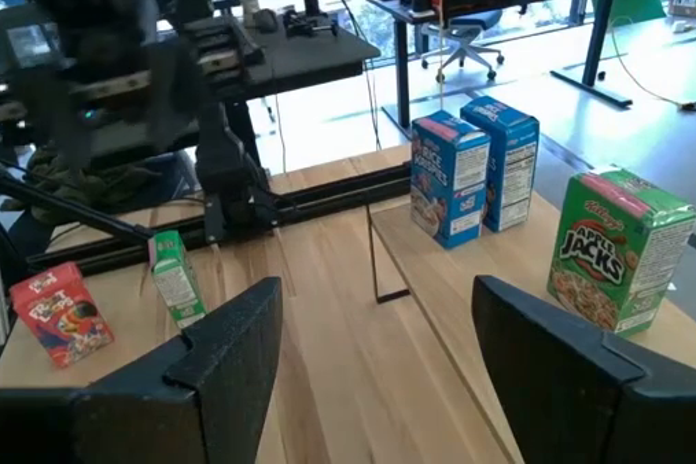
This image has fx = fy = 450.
> I need to center on the green cereal box seen at x=626, y=225. Shift left or right?
right
> How much further along its pointing direction must the tool tip go to reach the level of the green cereal box seen at x=626, y=225 in mm? No need to be exact.
approximately 184mm
> how far ahead of the gripper tips is the blue box seen at x=511, y=126 along its axis
Report lengths in mm. No need to be exact.
approximately 317mm
> left or right to line up w/ the blue box seen at x=511, y=126?
right
